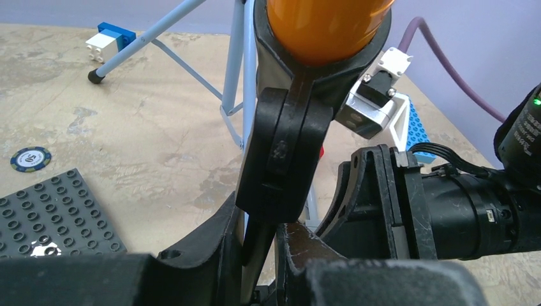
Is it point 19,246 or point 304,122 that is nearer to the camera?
point 304,122

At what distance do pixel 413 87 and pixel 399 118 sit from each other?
1.995 ft

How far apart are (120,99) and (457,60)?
0.73 metres

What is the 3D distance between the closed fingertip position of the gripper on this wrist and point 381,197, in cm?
6.8

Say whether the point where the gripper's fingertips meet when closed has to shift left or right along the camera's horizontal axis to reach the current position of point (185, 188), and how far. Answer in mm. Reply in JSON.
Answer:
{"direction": "left", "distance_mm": 113}

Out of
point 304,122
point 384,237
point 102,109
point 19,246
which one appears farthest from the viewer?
point 102,109

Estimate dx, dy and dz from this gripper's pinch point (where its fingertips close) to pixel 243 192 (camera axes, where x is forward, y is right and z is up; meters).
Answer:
(-0.065, -0.002, 0.013)

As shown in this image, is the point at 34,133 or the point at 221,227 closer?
the point at 221,227

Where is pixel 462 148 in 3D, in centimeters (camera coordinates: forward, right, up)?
(58.5, 40.4, 1.6)

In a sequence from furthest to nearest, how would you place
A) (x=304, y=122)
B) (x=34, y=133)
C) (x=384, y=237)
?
(x=34, y=133) → (x=384, y=237) → (x=304, y=122)

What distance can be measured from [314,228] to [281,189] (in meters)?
0.28

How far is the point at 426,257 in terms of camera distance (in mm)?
146

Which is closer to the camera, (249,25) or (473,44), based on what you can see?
(249,25)

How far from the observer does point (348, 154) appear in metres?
0.49

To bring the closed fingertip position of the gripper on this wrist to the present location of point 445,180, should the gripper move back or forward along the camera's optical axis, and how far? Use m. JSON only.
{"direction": "forward", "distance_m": 0.032}

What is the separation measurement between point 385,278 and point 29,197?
15.37 inches

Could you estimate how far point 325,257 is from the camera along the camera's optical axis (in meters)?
0.07

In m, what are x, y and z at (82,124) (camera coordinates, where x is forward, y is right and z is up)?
(0.398, -0.282, 0.045)

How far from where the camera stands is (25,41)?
0.48 m

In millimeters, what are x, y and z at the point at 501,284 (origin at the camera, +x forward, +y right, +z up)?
(397, 333, -189)

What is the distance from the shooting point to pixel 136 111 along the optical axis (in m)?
0.44

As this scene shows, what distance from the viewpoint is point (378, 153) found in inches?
6.20

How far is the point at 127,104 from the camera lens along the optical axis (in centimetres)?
44.3

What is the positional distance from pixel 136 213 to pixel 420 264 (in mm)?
363

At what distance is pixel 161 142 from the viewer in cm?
41.2

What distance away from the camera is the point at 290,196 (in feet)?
0.27

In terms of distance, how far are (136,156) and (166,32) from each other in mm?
342
